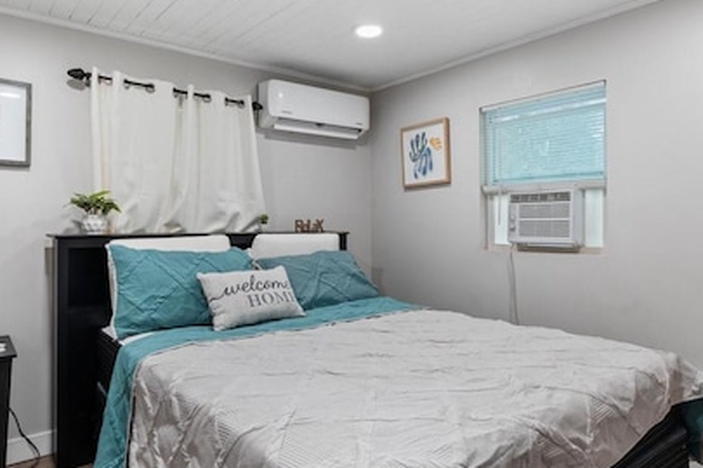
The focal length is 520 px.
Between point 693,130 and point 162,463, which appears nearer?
point 162,463

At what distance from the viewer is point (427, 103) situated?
3.78 m

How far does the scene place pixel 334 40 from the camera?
321cm

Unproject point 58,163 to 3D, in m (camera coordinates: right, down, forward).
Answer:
(-1.62, -0.39, 2.94)

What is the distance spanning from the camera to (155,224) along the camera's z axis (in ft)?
10.5

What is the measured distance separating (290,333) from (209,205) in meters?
1.37

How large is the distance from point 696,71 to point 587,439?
6.30 ft

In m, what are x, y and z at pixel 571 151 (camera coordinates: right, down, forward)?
(1.28, -0.48, 2.91)

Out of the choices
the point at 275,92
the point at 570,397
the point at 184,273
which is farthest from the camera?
the point at 275,92

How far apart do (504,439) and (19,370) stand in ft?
8.83

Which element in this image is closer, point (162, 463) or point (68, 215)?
point (162, 463)

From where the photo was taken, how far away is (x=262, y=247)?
3.28 meters

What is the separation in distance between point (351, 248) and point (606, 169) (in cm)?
208

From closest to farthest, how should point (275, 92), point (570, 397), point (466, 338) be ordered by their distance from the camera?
point (570, 397), point (466, 338), point (275, 92)

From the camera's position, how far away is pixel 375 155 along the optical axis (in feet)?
14.0

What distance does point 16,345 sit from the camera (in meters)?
2.86

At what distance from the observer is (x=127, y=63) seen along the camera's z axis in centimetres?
316

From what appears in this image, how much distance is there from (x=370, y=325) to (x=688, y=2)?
86.5 inches

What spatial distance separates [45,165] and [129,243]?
67 cm

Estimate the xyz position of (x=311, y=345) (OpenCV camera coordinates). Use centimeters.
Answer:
(-16, 46, 216)

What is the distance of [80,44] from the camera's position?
2997 millimetres

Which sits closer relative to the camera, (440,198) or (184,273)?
(184,273)

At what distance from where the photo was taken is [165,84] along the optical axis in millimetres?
3205
